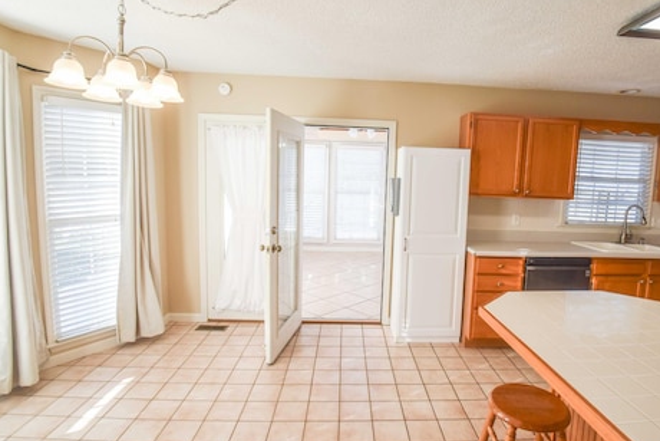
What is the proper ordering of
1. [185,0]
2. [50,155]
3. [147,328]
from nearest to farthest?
[185,0] < [50,155] < [147,328]

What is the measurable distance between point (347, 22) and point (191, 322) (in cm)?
314

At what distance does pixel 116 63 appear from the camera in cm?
151

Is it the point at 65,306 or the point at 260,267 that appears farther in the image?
the point at 260,267

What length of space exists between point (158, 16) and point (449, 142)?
2.58m

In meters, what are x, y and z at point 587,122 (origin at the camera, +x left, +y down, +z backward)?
(-2.50, -0.95, -3.05)

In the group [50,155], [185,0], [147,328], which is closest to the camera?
[185,0]

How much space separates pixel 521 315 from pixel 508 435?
0.52 meters

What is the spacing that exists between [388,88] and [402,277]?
72.6 inches

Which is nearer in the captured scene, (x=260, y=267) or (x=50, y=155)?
(x=50, y=155)

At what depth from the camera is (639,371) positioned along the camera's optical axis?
3.58 feet

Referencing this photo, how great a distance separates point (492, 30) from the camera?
200cm

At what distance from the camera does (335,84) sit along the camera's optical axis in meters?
3.36

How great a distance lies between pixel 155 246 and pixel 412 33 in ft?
9.11

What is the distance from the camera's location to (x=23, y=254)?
249 centimetres

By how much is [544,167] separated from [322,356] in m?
2.67

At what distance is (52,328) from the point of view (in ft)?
9.43

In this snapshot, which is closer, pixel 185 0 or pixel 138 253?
pixel 185 0

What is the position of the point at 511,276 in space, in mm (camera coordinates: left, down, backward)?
(-1630, 497, -2910)

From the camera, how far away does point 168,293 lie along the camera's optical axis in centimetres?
370

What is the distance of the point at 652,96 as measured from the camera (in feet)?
10.3

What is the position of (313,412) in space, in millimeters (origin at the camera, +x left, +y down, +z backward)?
(88, 1232, -2262)

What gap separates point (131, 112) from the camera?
3010 millimetres
